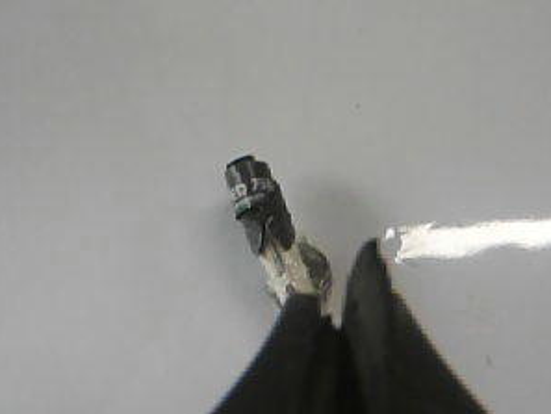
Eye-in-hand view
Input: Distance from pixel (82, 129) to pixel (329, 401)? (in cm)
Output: 33.5cm
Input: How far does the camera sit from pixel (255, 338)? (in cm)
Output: 40.2cm
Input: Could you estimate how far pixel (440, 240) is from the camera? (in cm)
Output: 40.0cm
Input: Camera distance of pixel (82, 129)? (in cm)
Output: 42.2cm
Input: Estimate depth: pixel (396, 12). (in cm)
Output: 41.4cm
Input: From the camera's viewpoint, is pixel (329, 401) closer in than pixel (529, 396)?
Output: Yes
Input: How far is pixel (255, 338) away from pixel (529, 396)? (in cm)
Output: 12.0cm
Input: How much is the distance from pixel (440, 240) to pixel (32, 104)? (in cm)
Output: 19.6cm
